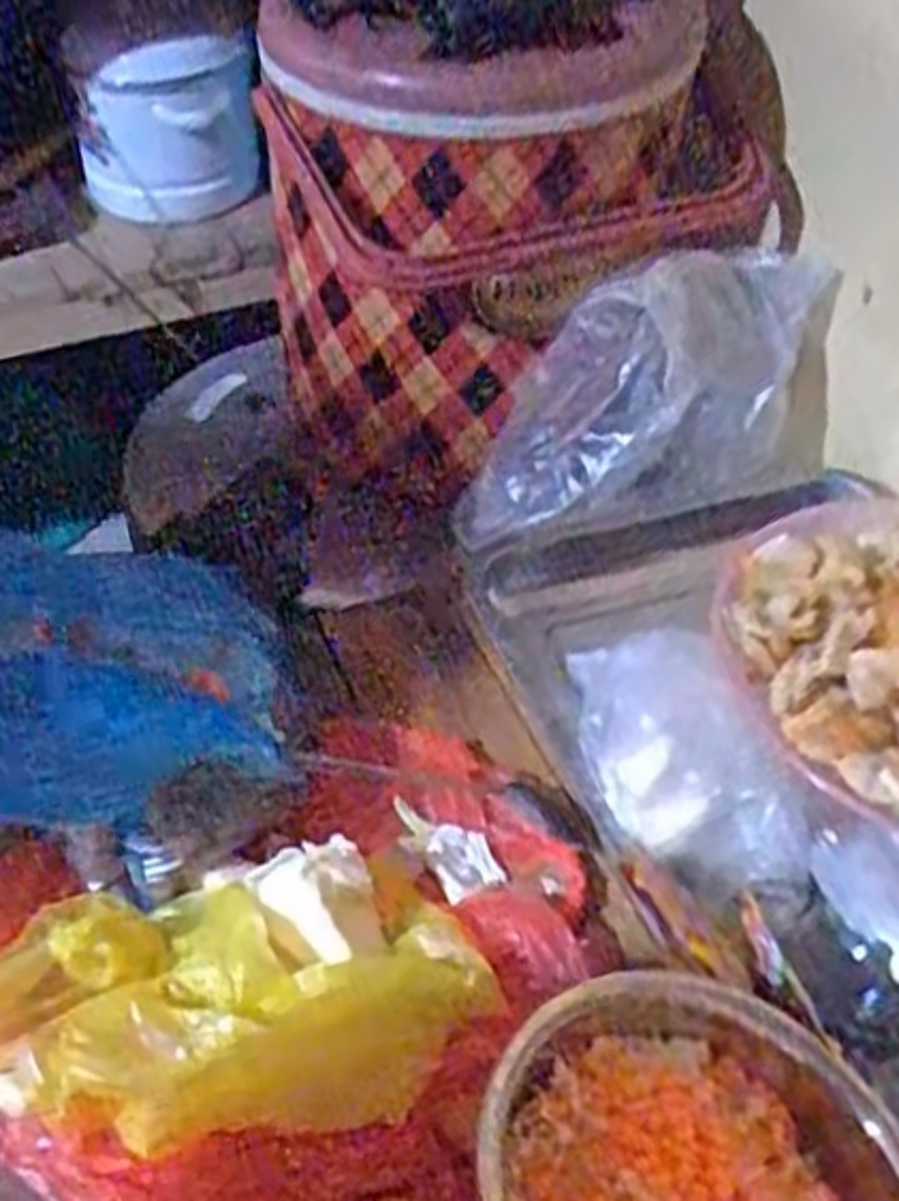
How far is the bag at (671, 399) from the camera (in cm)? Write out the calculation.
Endpoints: (456, 508), (826, 432)
Physical size ≈ 24.7 cm
Size in pixels = √((826 − 456)² + (508 − 432)²) = 378 px
Focal length ≈ 1220 px
Depth = focal length × physical size / size in pixels = 1220 × 24.7 / 378 = 79.7 cm
